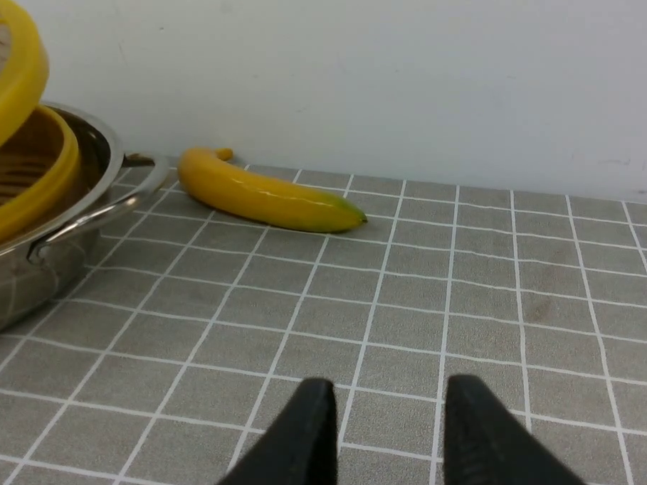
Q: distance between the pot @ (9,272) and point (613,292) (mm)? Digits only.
359

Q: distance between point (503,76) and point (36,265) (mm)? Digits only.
357

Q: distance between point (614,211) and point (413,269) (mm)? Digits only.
192

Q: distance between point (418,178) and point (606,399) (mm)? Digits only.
283

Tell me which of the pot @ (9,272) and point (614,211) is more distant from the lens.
point (614,211)

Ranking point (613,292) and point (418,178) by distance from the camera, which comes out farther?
point (418,178)

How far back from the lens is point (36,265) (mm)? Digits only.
364

